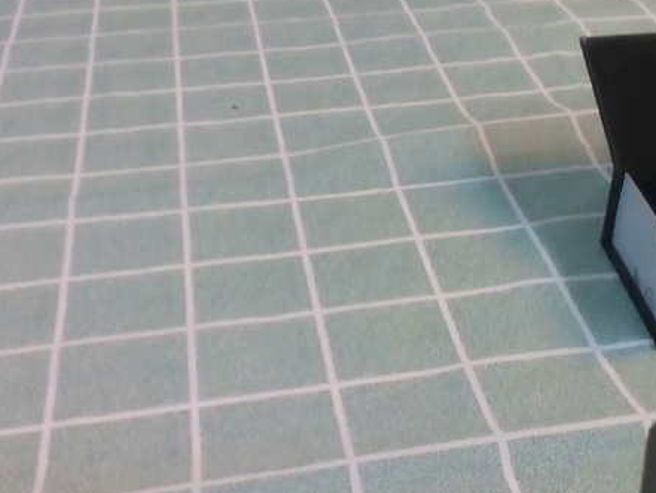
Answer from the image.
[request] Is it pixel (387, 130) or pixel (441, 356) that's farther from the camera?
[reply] Pixel (387, 130).
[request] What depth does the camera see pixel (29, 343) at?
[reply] 34.2 cm.
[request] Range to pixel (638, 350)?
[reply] 32.1 cm.
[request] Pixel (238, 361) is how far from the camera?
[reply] 32.8 cm.
